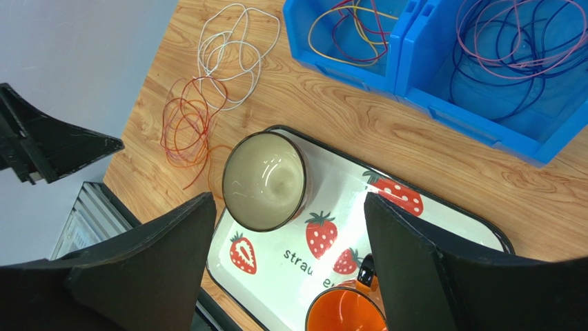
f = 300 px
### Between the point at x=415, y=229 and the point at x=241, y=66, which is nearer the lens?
The point at x=415, y=229

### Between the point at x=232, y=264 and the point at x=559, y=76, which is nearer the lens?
The point at x=559, y=76

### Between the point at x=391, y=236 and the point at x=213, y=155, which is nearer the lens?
The point at x=391, y=236

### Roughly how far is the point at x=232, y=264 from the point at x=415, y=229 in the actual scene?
About 42.0 centimetres

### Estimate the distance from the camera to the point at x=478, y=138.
About 30.3 centimetres

